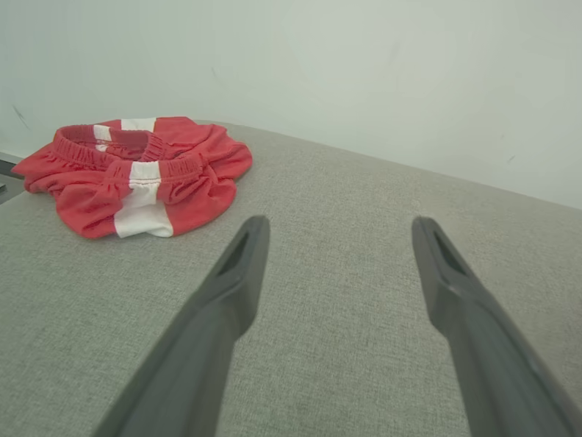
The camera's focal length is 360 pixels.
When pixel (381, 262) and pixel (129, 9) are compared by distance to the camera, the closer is pixel (381, 262).
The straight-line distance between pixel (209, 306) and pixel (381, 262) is 8.9 in.
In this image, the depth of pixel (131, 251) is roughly 10.8 in.
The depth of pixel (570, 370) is 8.6 in.
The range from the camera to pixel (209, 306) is 3.0 in.
